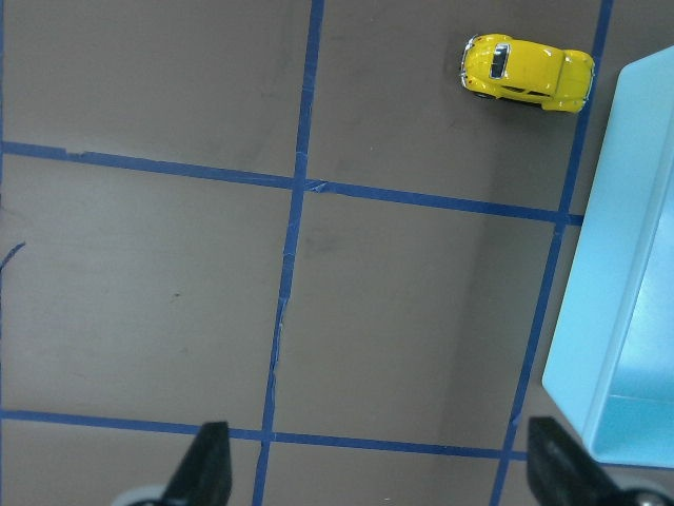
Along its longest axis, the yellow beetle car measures 10.5cm.
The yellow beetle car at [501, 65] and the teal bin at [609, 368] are 24.4cm apart.
